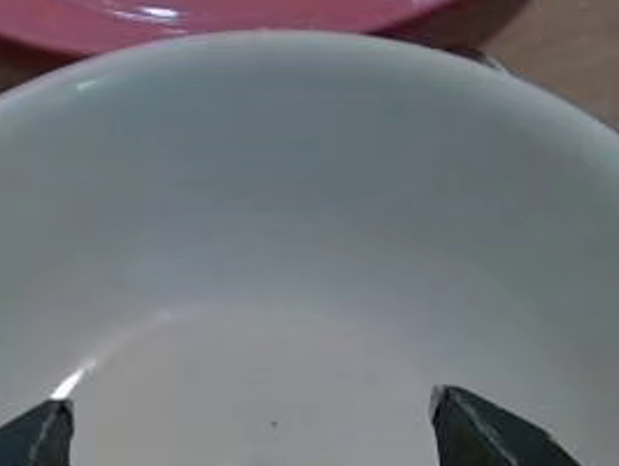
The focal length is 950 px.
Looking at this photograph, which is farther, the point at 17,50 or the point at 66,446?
the point at 17,50

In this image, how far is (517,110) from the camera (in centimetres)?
17.6

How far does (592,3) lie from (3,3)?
0.531 ft

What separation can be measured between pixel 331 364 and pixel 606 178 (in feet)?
0.20

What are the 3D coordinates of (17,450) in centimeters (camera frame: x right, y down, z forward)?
(-2.8, 2.1, 8.9)

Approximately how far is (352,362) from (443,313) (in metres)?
0.02

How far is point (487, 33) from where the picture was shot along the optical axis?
26.5 centimetres

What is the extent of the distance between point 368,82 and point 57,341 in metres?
0.08

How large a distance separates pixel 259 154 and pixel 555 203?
5.6 centimetres

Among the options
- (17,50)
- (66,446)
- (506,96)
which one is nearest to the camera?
(66,446)

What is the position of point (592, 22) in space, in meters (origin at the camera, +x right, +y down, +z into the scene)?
(0.074, -0.055, 0.268)

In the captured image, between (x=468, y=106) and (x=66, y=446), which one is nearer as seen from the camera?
(x=66, y=446)

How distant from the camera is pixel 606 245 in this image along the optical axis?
165 millimetres

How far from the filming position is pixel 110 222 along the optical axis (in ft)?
0.62

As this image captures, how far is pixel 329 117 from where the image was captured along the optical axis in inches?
7.38

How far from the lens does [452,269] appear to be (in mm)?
179

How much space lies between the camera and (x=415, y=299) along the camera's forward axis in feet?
0.60

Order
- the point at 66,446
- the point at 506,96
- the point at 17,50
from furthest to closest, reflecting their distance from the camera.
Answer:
the point at 17,50, the point at 506,96, the point at 66,446

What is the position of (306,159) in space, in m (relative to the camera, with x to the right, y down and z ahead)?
(-0.001, -0.014, 0.189)

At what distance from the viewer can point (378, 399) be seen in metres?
0.18

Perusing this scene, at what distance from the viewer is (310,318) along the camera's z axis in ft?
0.62

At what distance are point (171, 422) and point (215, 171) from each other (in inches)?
2.00
